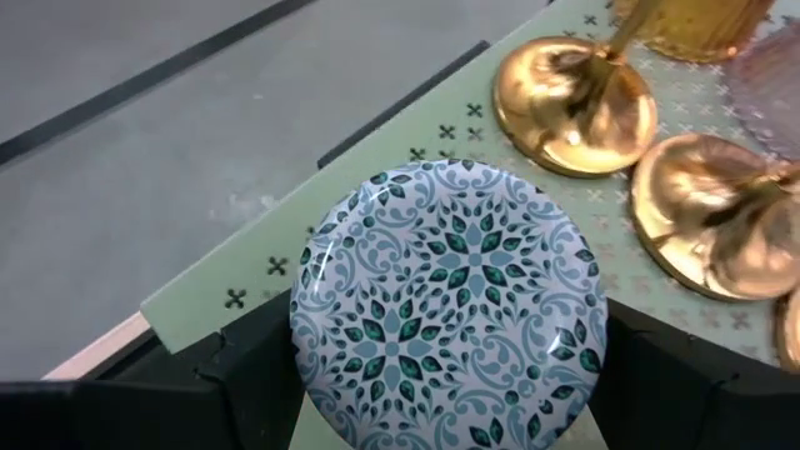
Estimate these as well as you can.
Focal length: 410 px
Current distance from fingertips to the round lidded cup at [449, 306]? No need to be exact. 3 cm
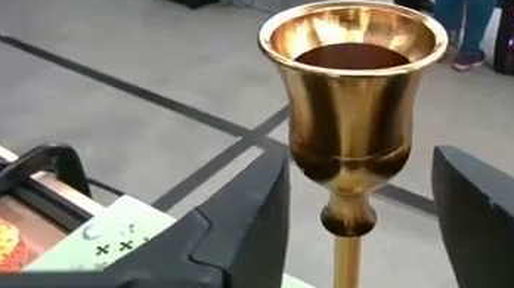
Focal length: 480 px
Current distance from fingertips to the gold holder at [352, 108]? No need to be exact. 3 cm
